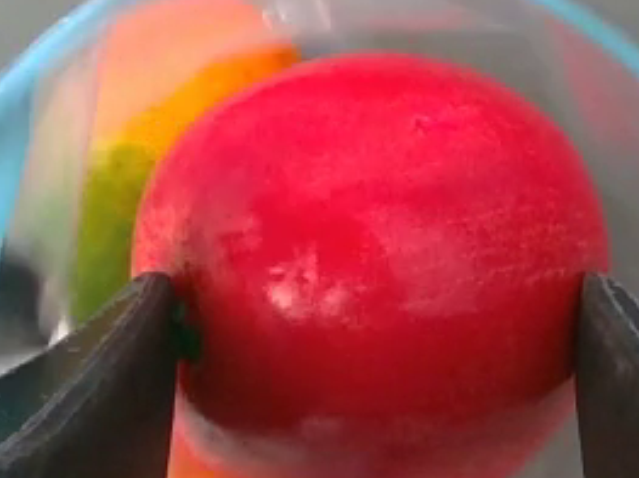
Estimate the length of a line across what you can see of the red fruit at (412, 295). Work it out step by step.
Physical size: about 6.8 cm
Edge pixels: (136, 223), (573, 338)
Size in pixels = sqrt((573 - 136)^2 + (338 - 223)^2) = 452 px
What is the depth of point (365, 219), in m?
0.129
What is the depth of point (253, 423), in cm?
13.3
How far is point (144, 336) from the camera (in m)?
0.117
